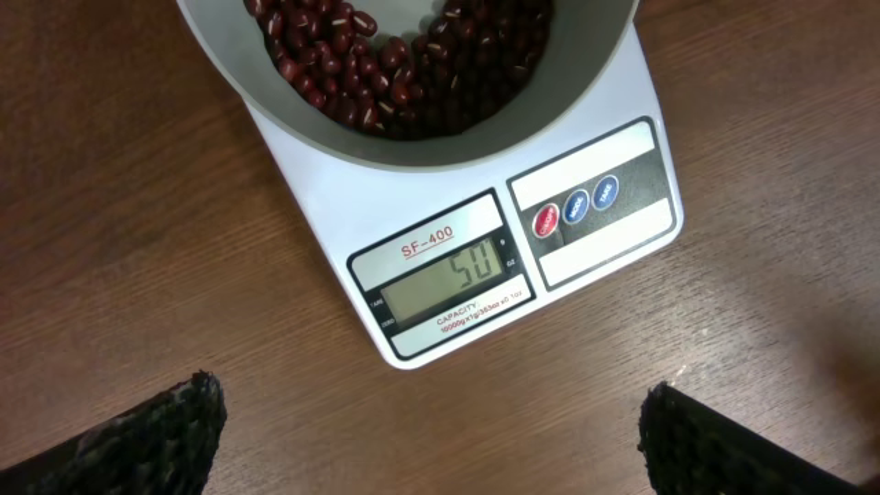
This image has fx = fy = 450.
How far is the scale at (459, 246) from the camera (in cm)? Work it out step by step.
Physical size ~ 15.5 cm
Opposite edges: (318, 241), (671, 161)
Size in the image = sqrt((671 - 318)**2 + (241 - 161)**2) = 362 px
Depth = focal length * physical size / size in the image = 450 * 15.5 / 362 = 19.3 cm
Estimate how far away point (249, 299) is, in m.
0.202
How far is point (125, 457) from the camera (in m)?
0.068
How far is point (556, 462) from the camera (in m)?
0.240
